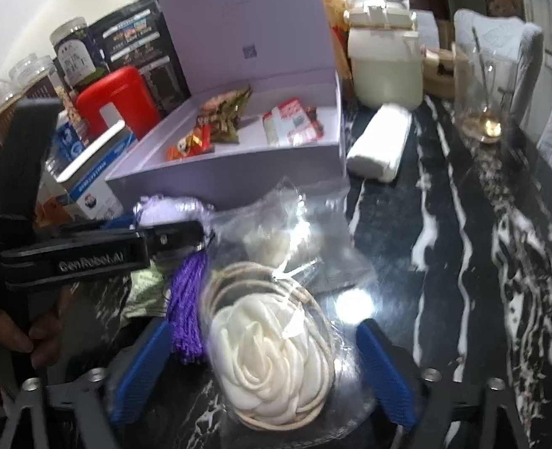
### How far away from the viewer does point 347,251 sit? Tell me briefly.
The camera is 16.3 cm from point 347,251.

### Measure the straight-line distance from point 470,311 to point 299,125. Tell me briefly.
23.3 cm or so.

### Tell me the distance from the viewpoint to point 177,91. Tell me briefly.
Estimated at 36.5 cm.

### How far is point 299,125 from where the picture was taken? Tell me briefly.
I'd estimate 26.3 cm.

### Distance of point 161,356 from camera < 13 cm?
yes

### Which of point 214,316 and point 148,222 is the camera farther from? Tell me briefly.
Point 148,222 is further.

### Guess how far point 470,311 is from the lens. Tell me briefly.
Approximately 11.3 cm.

